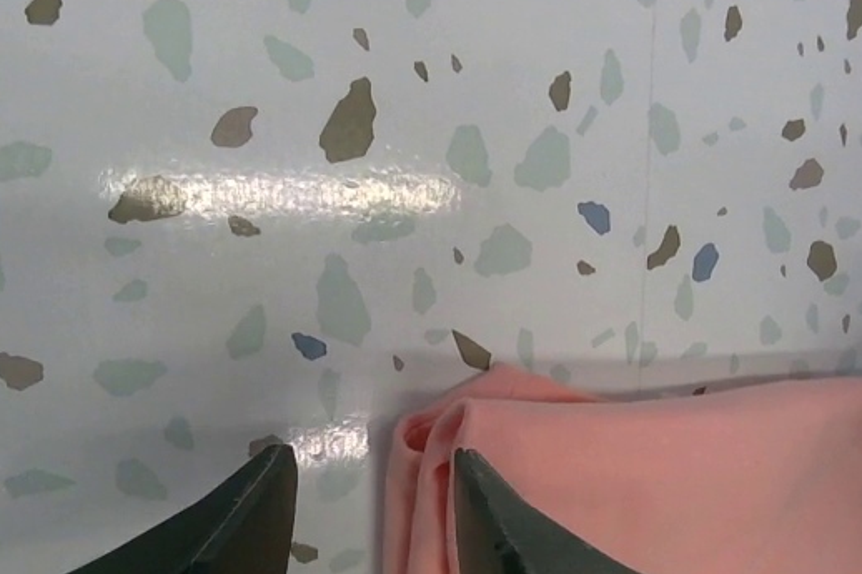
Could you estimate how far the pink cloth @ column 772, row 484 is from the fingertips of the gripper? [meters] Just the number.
0.176

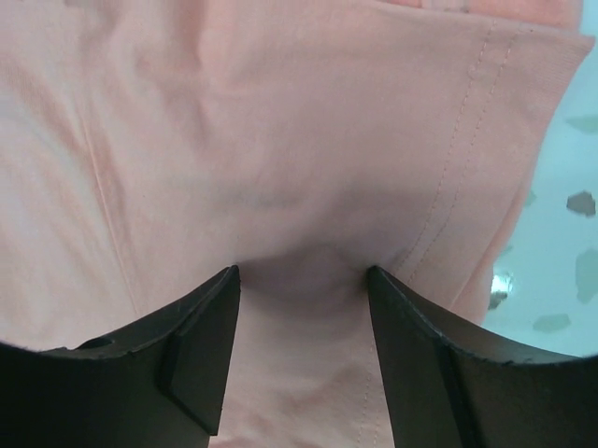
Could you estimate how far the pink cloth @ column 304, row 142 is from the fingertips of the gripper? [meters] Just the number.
0.052

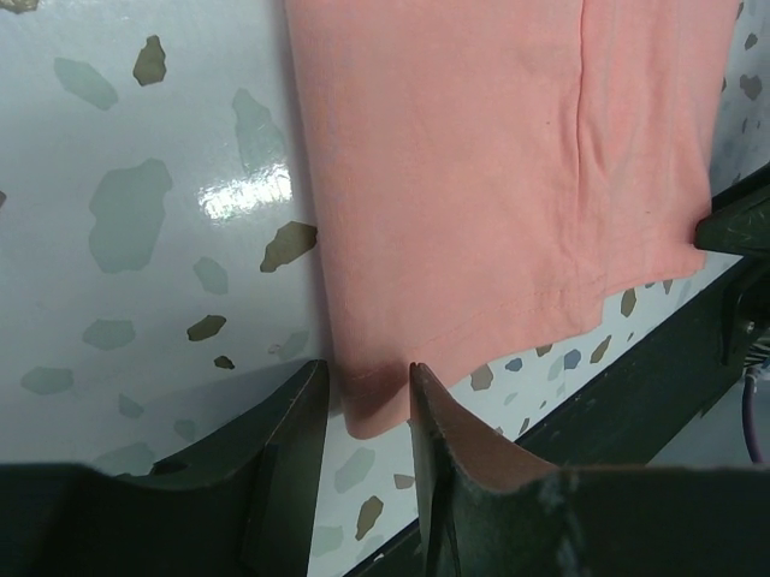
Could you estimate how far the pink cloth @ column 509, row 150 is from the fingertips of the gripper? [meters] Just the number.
0.088

